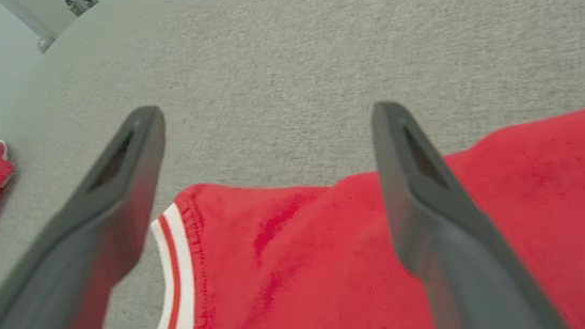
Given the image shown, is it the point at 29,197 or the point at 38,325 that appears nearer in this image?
the point at 38,325

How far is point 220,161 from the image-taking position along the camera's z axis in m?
0.300

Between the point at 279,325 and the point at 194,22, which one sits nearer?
the point at 279,325

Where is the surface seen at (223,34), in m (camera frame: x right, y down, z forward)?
(-0.050, -0.095, 0.375)

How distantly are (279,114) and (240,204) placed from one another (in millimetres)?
68

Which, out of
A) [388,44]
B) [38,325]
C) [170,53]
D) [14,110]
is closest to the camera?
[38,325]

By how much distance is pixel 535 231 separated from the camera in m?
0.156

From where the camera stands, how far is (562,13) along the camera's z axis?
0.228m

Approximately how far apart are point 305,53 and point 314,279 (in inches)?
6.00

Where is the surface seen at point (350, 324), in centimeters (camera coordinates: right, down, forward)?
(1.8, 4.9, 17.8)

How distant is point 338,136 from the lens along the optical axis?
0.260 meters

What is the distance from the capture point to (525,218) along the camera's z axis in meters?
0.158

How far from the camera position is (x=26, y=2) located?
1.026 metres

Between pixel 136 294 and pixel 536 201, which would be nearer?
pixel 536 201

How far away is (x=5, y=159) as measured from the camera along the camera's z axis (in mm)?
479

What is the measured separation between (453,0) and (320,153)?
0.104m

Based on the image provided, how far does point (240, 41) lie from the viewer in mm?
358

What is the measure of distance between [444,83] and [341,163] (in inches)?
2.34

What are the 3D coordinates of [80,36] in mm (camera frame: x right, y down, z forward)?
(-237, -141, 556)

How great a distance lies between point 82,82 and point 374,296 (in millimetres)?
389

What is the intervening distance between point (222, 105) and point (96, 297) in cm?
25.8

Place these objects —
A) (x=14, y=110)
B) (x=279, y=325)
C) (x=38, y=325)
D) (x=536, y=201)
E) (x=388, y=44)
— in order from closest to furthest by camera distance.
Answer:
(x=38, y=325) < (x=536, y=201) < (x=279, y=325) < (x=388, y=44) < (x=14, y=110)

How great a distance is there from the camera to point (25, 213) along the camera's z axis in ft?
1.313
